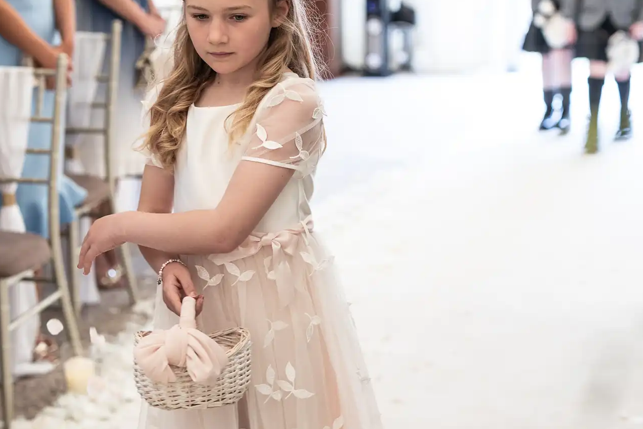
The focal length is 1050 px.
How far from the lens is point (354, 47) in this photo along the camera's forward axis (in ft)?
35.4

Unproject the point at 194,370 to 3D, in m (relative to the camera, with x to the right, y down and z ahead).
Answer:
(-0.15, 0.19, 1.28)

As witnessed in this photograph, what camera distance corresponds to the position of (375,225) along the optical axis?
5003 millimetres

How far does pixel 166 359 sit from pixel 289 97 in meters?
0.42

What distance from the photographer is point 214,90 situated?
158 centimetres

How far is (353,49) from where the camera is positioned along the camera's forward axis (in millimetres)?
10807

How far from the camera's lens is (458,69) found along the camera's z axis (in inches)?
432

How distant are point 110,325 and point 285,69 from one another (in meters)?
2.19

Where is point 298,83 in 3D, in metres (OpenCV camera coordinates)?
(-0.03, -0.19, 1.50)

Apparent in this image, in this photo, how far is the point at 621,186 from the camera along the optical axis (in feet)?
18.9

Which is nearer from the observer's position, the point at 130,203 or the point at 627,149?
the point at 130,203

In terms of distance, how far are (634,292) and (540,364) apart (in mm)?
904

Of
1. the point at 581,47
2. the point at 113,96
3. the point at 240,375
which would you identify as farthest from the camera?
the point at 581,47

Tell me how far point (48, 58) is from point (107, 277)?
1141 millimetres

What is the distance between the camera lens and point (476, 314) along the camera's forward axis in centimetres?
370

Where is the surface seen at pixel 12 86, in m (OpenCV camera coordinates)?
(-0.84, -0.35, 2.84)

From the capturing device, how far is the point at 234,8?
1.45 metres

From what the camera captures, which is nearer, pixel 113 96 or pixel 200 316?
pixel 200 316

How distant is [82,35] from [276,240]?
217 centimetres

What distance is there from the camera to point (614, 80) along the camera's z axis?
243 inches

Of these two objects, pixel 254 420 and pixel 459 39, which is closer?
pixel 254 420

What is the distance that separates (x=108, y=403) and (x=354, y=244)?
6.43 ft

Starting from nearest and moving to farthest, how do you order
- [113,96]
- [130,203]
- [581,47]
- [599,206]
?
[113,96] < [130,203] < [599,206] < [581,47]
